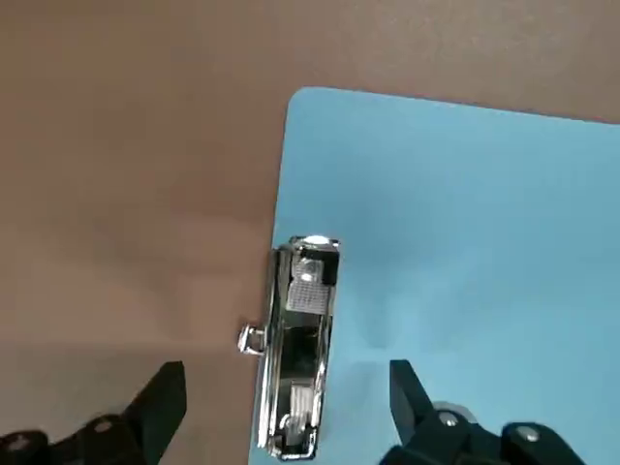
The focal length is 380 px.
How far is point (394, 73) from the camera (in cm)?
15.1
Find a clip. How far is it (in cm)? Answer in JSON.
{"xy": [300, 343], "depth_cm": 15.5}
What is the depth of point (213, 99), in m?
0.15
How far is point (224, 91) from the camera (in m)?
0.15
